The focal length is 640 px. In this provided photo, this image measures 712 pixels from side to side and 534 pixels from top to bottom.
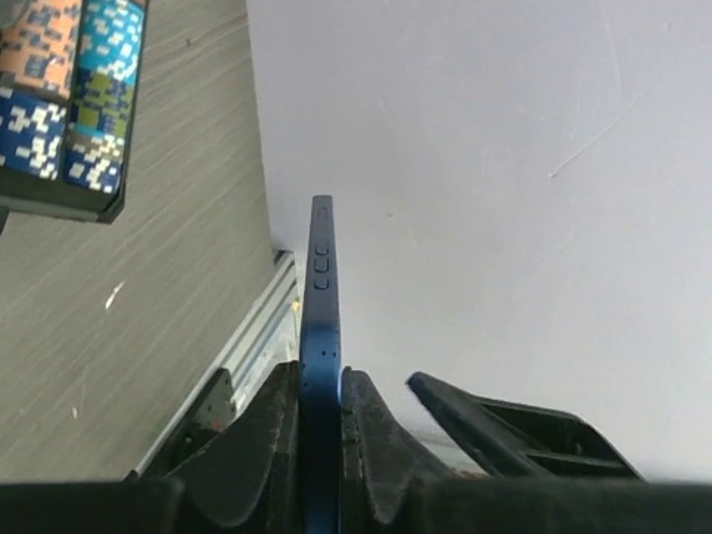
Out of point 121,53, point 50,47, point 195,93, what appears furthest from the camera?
point 195,93

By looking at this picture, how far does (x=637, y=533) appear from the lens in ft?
0.107

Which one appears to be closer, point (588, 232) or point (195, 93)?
point (195, 93)

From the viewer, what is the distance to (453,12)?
1.997 ft

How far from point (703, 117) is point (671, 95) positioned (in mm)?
37

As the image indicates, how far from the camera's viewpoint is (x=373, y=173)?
2.351 feet

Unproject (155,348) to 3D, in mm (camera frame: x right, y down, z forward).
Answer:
(-172, 70, 536)

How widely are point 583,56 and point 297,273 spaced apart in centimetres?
43.4

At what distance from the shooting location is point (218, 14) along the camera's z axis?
57.7 centimetres

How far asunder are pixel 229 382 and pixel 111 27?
410 millimetres

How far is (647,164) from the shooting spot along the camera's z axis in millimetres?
635

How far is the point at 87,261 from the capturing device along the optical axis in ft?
1.440

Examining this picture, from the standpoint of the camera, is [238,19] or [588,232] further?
[588,232]

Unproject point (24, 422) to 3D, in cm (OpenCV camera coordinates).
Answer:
(-21.3, 10.0, 39.4)

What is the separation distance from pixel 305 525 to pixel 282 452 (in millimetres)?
27

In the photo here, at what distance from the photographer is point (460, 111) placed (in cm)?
65.6

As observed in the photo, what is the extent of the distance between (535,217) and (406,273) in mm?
168

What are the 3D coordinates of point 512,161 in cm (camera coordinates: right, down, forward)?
(16.0, -10.8, 67.0)

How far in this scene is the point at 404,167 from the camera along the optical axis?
0.704m

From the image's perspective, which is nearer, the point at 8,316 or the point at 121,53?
the point at 121,53

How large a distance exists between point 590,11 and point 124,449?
0.550 metres

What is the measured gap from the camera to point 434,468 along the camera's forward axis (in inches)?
3.21

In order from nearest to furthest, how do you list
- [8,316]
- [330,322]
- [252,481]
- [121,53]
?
[252,481]
[330,322]
[121,53]
[8,316]
